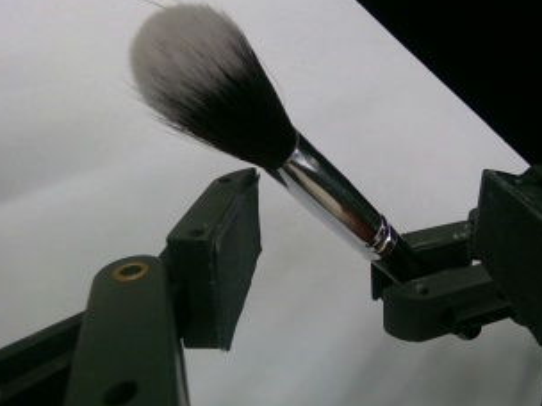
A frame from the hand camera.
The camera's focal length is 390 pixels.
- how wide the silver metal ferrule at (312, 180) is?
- Roughly 12 millimetres.
